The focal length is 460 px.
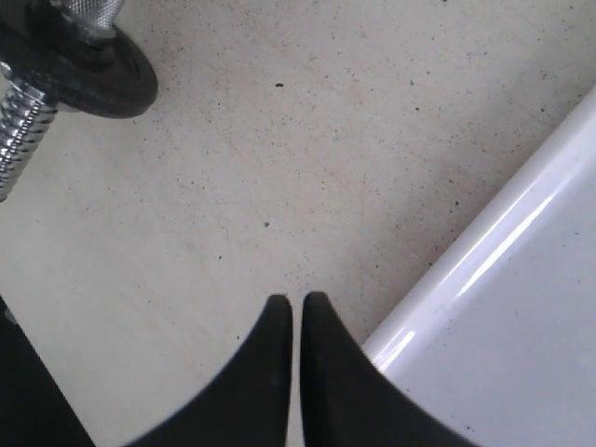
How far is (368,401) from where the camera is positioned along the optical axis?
7.1 cm

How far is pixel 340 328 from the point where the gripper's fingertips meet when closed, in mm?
26

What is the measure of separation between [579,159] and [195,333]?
0.623ft

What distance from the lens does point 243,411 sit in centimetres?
6.7

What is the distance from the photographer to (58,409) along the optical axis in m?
0.279

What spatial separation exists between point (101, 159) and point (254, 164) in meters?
0.101

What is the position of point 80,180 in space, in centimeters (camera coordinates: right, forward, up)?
(-12.8, 27.4, 1.5)

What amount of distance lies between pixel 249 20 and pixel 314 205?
9.8 centimetres

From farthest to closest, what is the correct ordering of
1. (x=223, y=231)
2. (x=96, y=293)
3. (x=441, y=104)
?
(x=96, y=293) > (x=223, y=231) > (x=441, y=104)

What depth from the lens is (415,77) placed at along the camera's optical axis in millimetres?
195

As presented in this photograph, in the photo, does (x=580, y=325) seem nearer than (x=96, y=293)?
Yes

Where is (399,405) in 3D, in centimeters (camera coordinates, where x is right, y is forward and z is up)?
(1.6, 7.1, -3.1)

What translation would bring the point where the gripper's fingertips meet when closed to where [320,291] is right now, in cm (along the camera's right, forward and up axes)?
(1.2, 9.1, -0.8)

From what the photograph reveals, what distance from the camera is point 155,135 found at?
9.90 inches

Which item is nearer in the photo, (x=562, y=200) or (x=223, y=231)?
(x=562, y=200)

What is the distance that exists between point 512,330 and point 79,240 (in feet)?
0.766

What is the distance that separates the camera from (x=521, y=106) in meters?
0.178

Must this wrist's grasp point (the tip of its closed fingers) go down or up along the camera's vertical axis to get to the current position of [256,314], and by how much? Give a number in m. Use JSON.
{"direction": "down", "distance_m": 0.022}

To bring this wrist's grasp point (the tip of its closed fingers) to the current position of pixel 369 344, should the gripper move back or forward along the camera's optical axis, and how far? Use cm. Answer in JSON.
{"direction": "forward", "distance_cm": 7.4}

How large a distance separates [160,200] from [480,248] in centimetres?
16.3

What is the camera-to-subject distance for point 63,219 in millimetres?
279

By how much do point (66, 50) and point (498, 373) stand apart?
0.690ft

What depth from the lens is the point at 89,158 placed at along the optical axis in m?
0.271

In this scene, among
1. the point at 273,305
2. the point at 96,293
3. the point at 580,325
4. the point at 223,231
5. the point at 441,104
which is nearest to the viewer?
the point at 273,305

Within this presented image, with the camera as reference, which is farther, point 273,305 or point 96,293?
point 96,293

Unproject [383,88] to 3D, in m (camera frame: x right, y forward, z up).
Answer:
(0.038, 0.200, 0.051)

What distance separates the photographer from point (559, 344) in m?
0.171
